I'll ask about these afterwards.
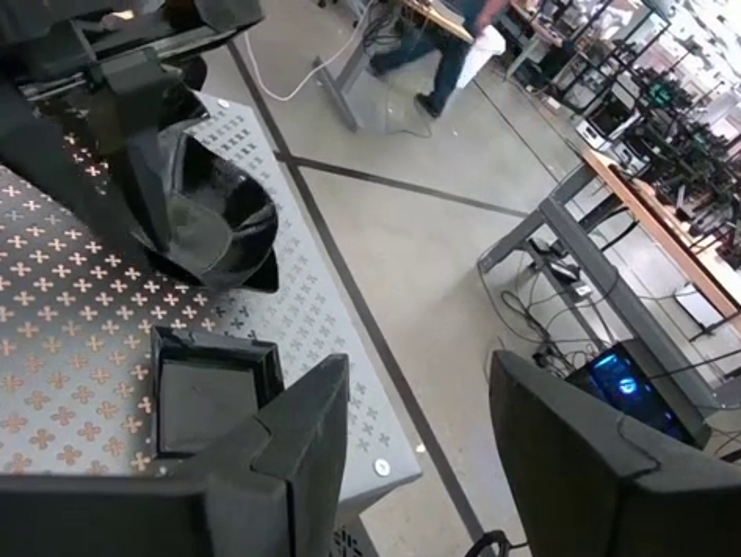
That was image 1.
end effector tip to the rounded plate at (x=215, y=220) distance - 8.0 inches.
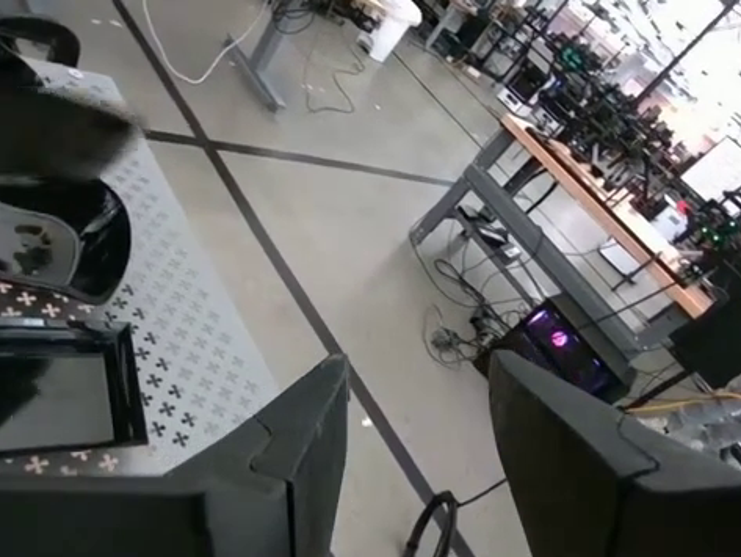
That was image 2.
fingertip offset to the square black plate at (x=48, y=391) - 5.7 inches to the left, 2.4 inches down and 3.4 inches forward.
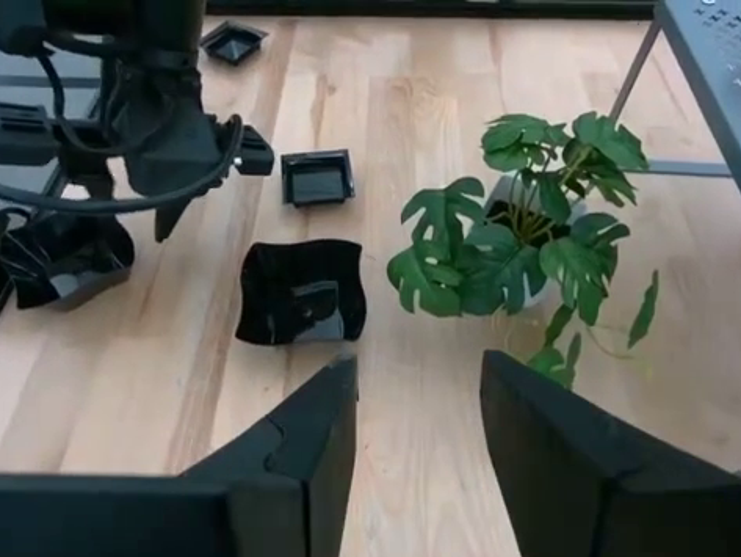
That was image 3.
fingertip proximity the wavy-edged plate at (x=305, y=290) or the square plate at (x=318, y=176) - The wavy-edged plate.
